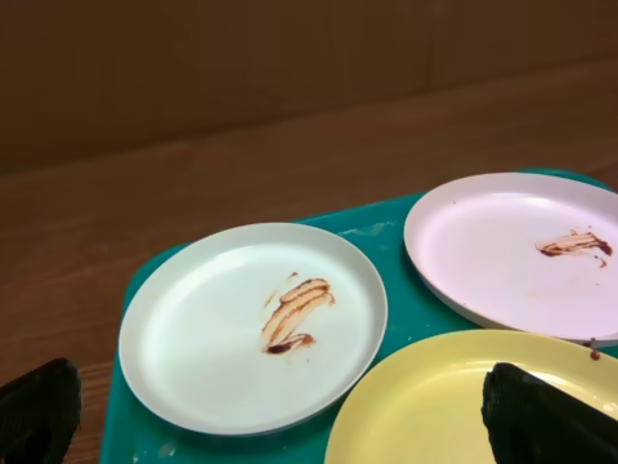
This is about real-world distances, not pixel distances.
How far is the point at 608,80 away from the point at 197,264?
0.585 m

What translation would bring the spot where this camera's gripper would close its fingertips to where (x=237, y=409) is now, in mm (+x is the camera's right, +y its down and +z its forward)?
(-35, 71, 150)

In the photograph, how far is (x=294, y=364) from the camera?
26.7 cm

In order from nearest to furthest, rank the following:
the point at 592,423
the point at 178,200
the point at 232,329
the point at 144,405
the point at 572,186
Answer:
the point at 592,423, the point at 144,405, the point at 232,329, the point at 572,186, the point at 178,200

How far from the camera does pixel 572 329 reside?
272 mm

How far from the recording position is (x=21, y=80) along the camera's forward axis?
510 mm

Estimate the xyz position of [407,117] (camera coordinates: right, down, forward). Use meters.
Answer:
(0.126, -0.147, 0.548)

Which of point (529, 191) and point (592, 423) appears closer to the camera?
point (592, 423)

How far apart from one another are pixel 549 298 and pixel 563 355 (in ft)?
0.201

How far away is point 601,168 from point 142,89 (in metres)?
0.539

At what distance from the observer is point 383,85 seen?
0.614 m

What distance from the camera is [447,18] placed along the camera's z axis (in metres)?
0.576

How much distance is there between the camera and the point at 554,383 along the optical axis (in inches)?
9.31

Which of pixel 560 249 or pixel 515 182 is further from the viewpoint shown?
pixel 515 182

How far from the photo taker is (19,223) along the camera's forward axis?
44.7 cm

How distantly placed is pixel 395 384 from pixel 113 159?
0.478 m

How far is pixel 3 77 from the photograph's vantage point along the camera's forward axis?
50.4 centimetres

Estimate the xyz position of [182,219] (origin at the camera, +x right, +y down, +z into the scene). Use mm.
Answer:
(-130, -12, 421)

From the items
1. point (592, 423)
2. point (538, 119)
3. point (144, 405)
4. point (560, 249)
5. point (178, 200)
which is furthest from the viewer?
point (538, 119)

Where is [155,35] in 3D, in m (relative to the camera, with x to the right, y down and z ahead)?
(-0.194, -0.247, 0.513)

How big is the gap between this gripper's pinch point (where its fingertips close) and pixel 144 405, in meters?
0.178

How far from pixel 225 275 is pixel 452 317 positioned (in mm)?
174

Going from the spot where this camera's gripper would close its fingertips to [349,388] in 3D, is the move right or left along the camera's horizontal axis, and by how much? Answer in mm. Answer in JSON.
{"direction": "right", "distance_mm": 30}

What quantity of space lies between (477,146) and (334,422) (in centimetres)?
36.3

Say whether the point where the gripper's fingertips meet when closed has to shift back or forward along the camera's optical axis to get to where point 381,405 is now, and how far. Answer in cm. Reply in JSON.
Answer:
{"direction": "forward", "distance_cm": 13.6}

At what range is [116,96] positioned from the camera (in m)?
0.546

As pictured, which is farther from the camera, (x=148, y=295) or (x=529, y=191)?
(x=529, y=191)
